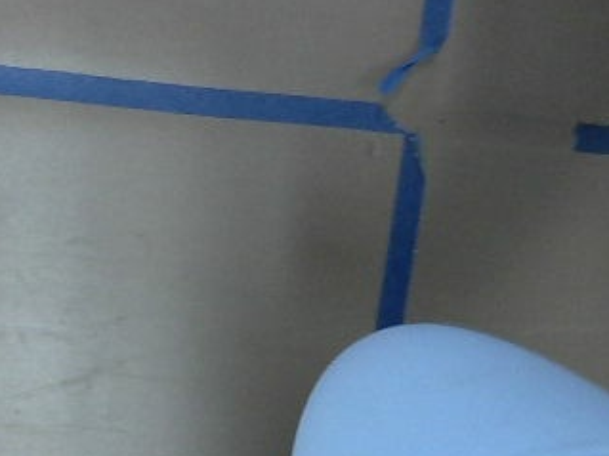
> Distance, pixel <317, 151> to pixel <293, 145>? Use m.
0.009 meters.
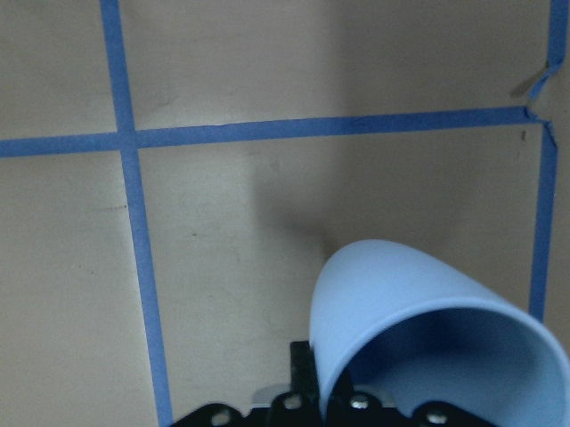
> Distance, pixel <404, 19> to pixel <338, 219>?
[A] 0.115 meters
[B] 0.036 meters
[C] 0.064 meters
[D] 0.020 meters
A
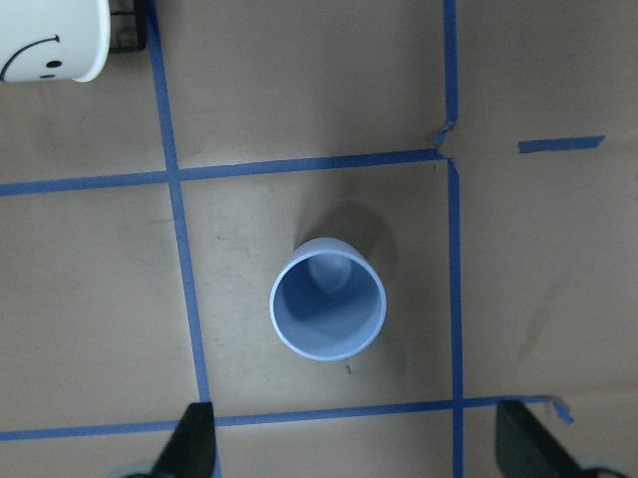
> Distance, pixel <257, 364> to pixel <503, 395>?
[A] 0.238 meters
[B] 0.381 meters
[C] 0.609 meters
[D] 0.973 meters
A
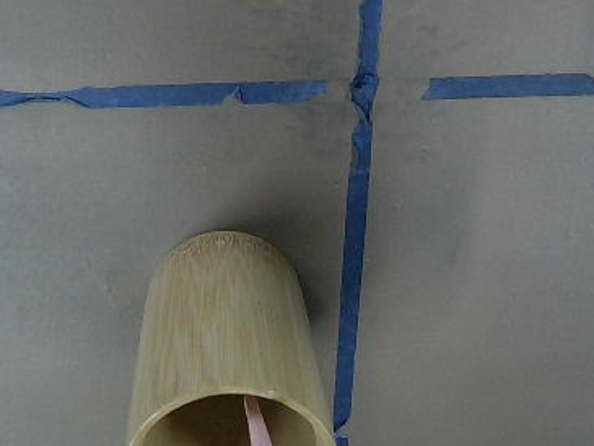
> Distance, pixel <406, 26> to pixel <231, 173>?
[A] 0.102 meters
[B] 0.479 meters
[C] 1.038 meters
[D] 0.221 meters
A
